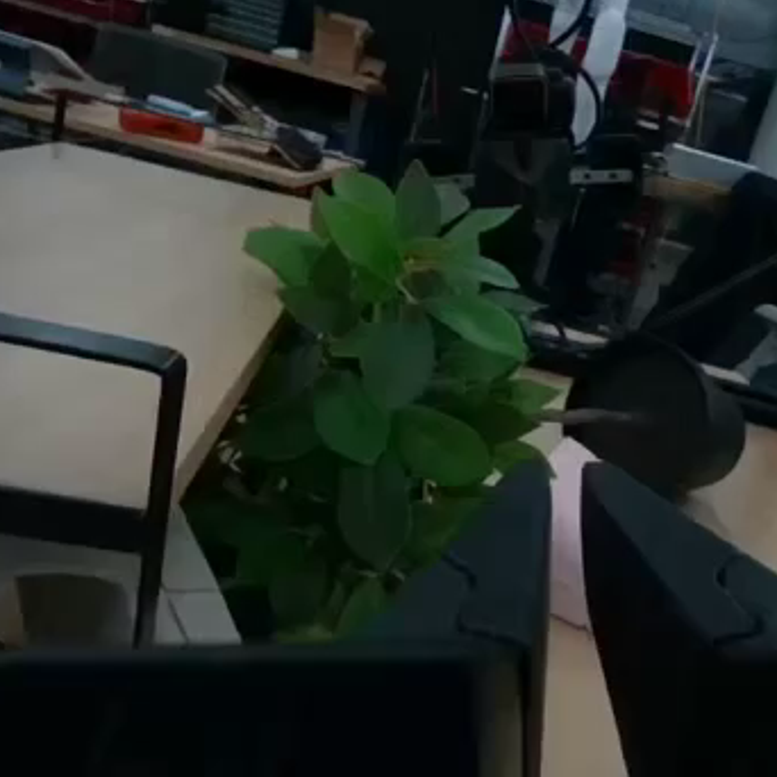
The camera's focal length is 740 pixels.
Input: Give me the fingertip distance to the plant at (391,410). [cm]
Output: Around 16.8 cm.
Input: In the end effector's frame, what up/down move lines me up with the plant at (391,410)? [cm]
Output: 4.9 cm down.
